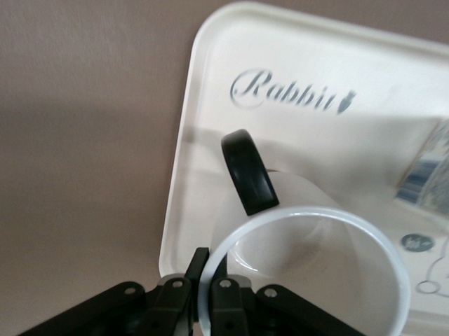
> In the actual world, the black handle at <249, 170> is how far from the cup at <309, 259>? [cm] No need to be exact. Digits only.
11
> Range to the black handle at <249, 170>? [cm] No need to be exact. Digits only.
12
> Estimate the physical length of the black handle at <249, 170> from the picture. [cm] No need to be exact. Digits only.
4
